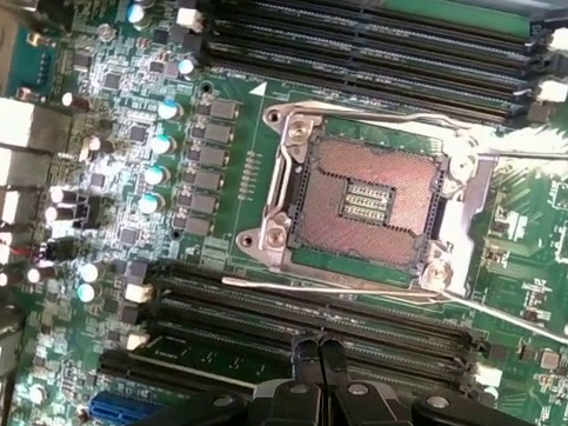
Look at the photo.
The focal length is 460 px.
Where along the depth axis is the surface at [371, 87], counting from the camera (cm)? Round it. 20 cm.
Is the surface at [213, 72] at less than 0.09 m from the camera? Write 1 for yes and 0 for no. 0
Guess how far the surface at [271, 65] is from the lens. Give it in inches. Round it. 8 in.
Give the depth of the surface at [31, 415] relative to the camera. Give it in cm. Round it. 22 cm.
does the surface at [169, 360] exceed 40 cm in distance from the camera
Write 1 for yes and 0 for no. 0
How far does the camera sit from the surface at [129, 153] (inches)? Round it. 8 in.
